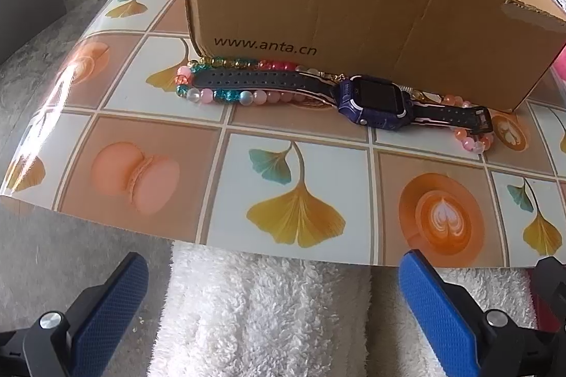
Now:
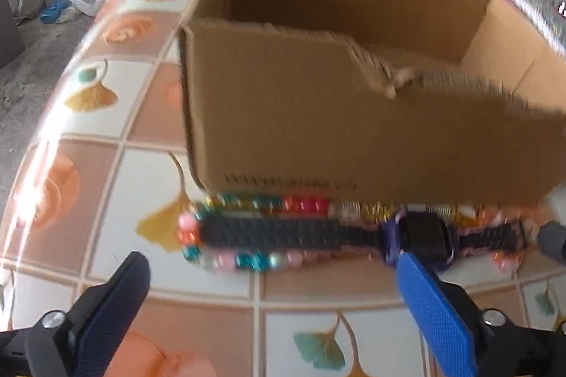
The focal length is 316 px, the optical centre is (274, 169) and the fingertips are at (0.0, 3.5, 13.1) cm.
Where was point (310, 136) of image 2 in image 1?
out of view
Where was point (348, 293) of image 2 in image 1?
[303, 128]
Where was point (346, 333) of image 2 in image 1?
[296, 156]
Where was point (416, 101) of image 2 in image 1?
out of view
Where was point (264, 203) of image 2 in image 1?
[244, 63]
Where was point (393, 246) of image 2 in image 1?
[344, 95]
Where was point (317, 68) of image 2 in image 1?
out of view
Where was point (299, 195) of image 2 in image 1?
[272, 59]
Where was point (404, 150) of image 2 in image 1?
[344, 12]
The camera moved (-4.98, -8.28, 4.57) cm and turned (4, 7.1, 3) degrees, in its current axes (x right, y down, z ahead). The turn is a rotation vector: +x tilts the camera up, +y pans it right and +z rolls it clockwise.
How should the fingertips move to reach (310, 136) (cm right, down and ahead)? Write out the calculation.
Match in image 1: out of view, so can't triangulate
Estimated depth ≈ 14.6 cm
Right of the camera = (x - centre x) × depth / focal length = (310 - 274) × 14.6 / 316 = 1.7 cm
Down from the camera = (y - centre y) × depth / focal length = (136 - 169) × 14.6 / 316 = -1.5 cm
Offset = (right, down, depth) - fingertips = (1.7, -1.5, 14.6) - (0.0, 3.5, 13.1) = (1.7, -5.0, 1.5) cm
Is that point where the fingertips would close? no
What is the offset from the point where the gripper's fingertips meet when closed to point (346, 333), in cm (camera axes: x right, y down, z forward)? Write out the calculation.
Match in image 1: (296, 156)
Lens distortion: too large to triangulate
Estimated depth ≈ 15.1 cm
Right of the camera ≈ 3.9 cm
Down from the camera ≈ 8.9 cm
Offset = (right, down, depth) - fingertips = (3.9, 8.9, 15.1) - (0.0, 3.5, 13.1) = (3.9, 5.4, 2.0) cm
Is that point where the fingertips would close? no
